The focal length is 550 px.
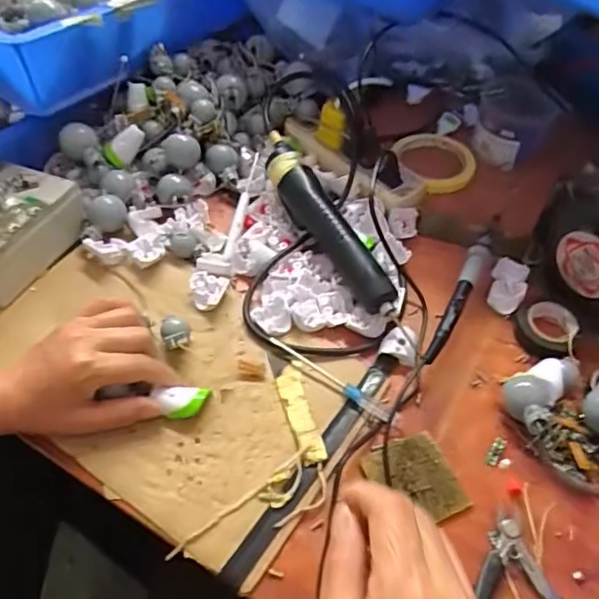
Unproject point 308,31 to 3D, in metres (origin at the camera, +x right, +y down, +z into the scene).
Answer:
(0.013, -0.364, 0.743)

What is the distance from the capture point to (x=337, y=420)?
434 mm

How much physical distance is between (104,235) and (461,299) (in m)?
0.344

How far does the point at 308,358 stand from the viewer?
47.2 cm

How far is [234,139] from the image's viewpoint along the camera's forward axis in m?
0.617

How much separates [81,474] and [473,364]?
325 mm

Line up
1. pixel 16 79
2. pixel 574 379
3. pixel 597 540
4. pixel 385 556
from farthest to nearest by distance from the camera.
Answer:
pixel 16 79 > pixel 574 379 > pixel 597 540 > pixel 385 556

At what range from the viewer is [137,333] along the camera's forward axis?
434 millimetres

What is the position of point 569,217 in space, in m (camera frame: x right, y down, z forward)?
(0.238, -0.072, 0.470)

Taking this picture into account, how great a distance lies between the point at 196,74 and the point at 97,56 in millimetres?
113

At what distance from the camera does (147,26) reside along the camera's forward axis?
63.7cm

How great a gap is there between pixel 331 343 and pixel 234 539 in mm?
177

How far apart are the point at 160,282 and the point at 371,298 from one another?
0.199 meters

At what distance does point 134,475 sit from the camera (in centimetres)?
41.0

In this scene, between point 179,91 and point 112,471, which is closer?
point 112,471

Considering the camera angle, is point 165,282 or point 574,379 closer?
point 574,379

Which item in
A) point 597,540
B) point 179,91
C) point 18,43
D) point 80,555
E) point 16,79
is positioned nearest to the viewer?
point 597,540

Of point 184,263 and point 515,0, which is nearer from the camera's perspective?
point 184,263

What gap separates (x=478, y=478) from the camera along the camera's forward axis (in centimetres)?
40.6

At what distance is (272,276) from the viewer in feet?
1.704

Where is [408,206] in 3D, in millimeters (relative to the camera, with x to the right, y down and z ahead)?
(115, -98, 570)

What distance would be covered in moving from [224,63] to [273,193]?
0.206 m

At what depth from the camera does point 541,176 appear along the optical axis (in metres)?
0.626
